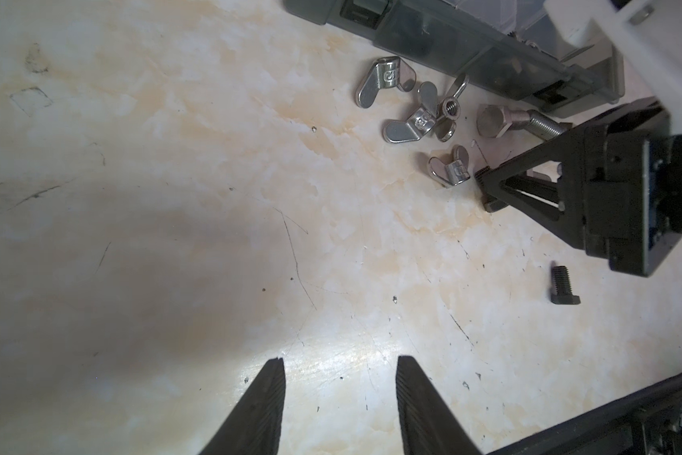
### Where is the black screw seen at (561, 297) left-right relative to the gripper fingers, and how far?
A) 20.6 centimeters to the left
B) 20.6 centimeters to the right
B

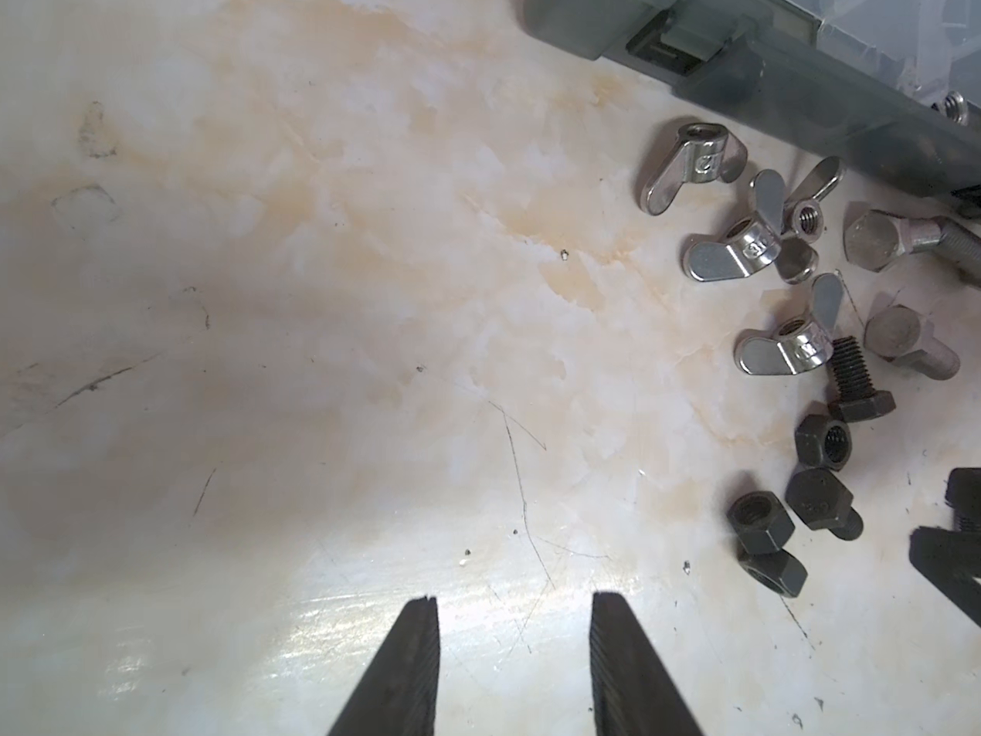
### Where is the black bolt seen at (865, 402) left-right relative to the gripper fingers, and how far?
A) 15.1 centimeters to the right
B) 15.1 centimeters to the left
A

